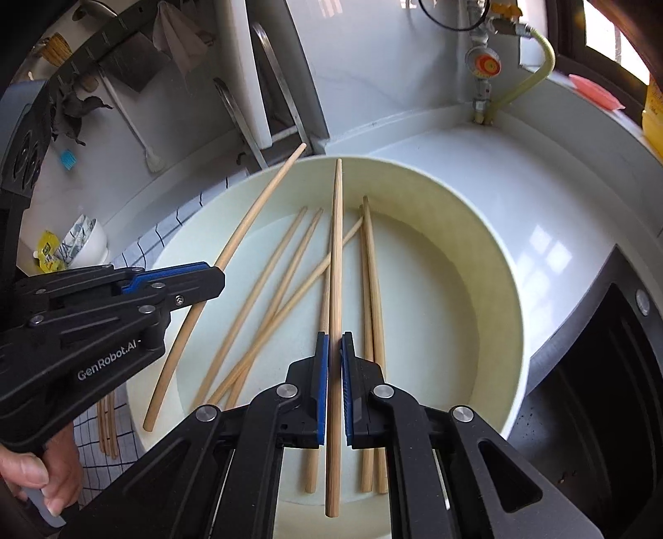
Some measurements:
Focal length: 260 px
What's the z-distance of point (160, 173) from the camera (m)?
0.430 meters.
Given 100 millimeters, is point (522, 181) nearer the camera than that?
No.
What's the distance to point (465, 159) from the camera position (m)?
0.291 meters.
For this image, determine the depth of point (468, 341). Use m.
0.159 meters.
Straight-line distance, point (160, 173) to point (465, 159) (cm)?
58.8 centimeters.
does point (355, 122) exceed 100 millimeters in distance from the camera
Yes.
